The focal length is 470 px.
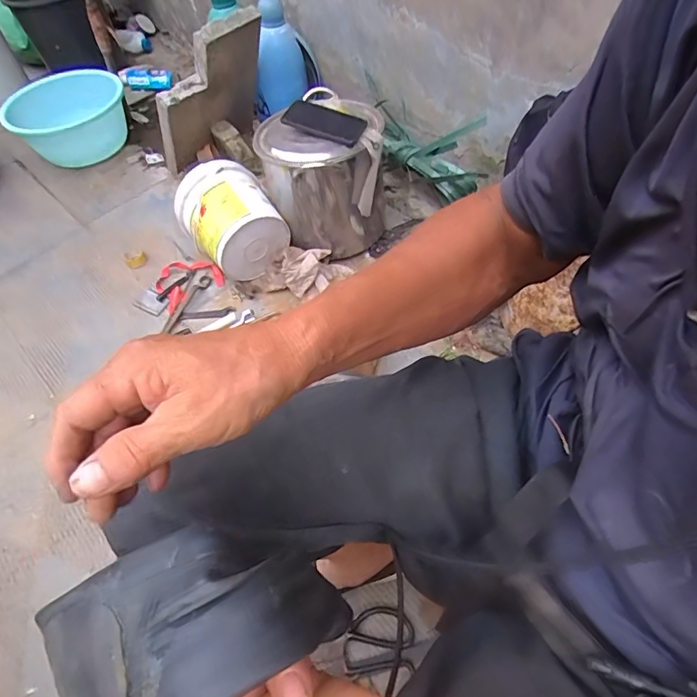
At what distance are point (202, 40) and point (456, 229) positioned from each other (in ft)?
3.181

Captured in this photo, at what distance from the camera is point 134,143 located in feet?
4.661

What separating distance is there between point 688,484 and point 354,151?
812mm

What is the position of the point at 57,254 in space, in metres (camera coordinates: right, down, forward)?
(-0.742, -0.241, 1.190)

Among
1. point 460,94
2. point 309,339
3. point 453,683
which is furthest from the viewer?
point 460,94

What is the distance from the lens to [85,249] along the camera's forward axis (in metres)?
1.175

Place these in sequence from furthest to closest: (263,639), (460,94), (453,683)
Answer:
1. (460,94)
2. (453,683)
3. (263,639)

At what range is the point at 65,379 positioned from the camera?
991mm

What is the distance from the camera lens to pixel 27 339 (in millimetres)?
1021

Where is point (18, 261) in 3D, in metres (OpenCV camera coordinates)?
(-0.831, -0.219, 1.172)

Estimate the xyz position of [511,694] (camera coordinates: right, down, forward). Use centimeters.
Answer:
(9.7, 20.6, 27.7)

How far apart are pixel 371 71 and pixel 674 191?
1.149 m

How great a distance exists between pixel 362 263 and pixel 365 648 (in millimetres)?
760

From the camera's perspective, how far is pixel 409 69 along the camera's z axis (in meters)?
1.031

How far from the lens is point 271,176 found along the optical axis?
1.034 metres

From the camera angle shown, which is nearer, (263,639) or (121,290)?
(263,639)

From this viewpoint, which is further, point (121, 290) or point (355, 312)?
point (121, 290)

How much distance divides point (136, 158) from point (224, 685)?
5.083 ft

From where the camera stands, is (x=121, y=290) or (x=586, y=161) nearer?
(x=586, y=161)

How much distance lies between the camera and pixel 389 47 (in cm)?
113.0

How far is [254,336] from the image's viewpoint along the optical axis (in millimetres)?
243

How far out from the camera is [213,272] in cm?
111.1

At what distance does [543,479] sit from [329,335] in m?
0.165
